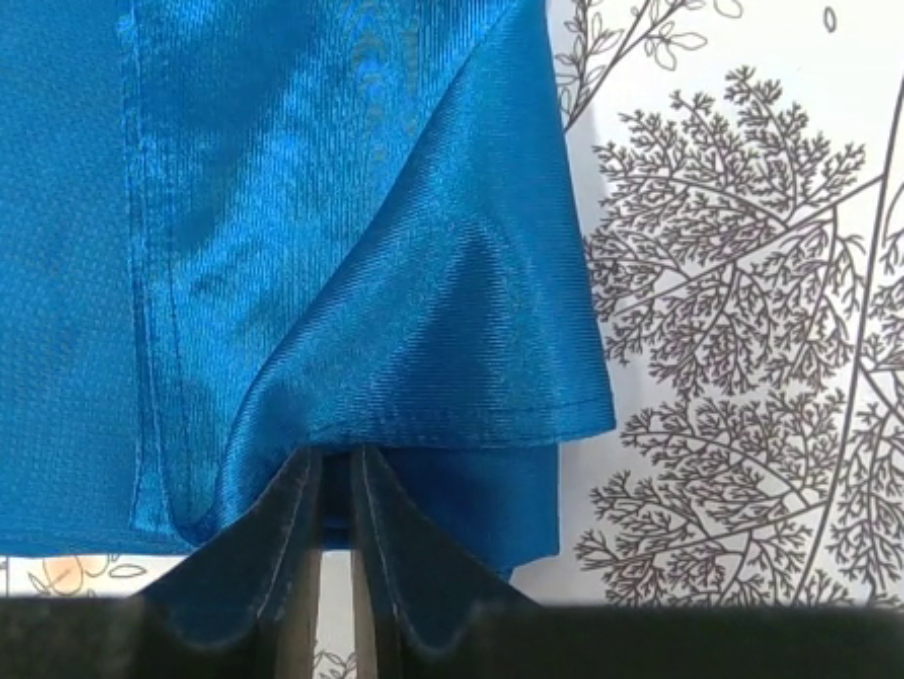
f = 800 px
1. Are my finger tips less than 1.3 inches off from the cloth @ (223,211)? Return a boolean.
False
